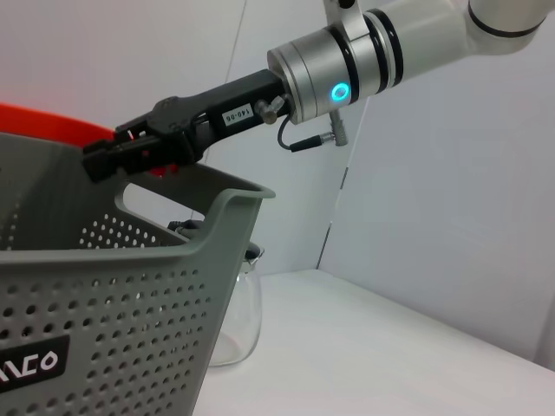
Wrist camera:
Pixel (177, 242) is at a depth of 17.1 inches.
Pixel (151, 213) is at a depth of 24.9 inches.
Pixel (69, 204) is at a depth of 19.3 inches.
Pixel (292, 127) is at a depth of 32.7 inches.
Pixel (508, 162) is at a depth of 34.8 inches.
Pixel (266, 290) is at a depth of 32.0 inches.
